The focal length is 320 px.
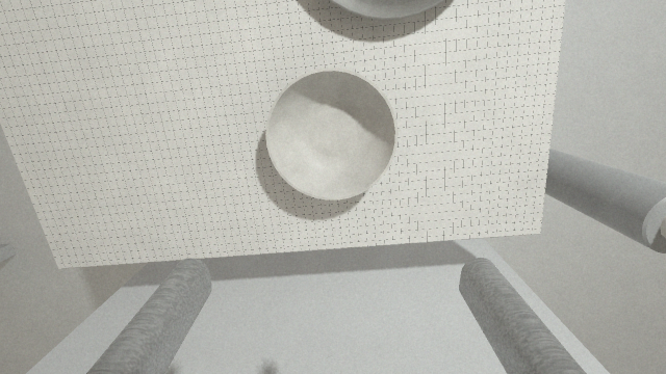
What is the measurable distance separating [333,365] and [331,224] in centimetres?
17.8

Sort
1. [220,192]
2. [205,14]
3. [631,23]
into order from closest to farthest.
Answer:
[205,14], [220,192], [631,23]

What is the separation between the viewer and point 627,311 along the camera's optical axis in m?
1.403

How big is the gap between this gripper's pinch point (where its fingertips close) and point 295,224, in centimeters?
34.7

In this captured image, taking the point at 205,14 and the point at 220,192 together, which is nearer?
the point at 205,14

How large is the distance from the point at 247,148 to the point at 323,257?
323mm

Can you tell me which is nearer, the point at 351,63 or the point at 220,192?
the point at 351,63

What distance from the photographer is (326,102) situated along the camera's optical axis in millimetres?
396

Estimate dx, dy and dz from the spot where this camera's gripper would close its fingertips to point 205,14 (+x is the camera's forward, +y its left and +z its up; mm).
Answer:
(264, 151, 235)

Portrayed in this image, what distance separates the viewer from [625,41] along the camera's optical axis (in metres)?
1.085

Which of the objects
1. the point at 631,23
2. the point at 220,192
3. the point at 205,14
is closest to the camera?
the point at 205,14

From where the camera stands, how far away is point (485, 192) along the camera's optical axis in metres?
0.431

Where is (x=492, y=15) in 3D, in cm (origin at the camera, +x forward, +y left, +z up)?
(36.7, -18.4, 19.8)

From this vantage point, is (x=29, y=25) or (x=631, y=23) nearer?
(x=29, y=25)

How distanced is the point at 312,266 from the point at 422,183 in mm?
306

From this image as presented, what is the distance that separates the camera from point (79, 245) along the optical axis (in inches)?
18.62

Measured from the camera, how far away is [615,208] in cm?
46.3

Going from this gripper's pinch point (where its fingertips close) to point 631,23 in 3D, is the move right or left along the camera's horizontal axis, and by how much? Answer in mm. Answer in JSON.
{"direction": "right", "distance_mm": 997}

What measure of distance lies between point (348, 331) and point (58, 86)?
0.501m

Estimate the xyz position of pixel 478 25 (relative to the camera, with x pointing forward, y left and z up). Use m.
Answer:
(0.371, -0.170, 0.188)

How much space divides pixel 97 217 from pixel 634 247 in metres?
1.804

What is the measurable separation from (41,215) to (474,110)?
615 millimetres

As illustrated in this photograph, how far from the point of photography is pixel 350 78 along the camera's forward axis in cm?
35.7

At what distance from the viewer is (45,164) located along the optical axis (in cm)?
43.6

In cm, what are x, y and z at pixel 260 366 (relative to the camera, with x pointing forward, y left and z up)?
(41.2, 9.3, -23.2)

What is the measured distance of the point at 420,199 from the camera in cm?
43.7
